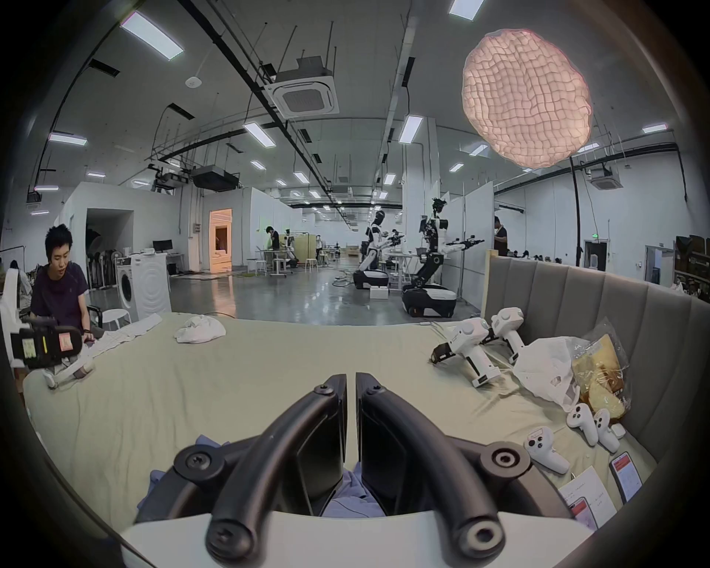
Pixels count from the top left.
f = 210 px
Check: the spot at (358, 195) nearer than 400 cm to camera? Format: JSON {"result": false}
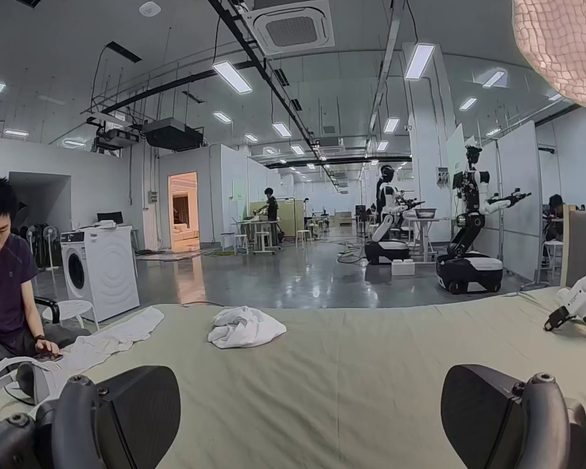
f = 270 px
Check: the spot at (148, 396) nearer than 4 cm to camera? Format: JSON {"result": false}
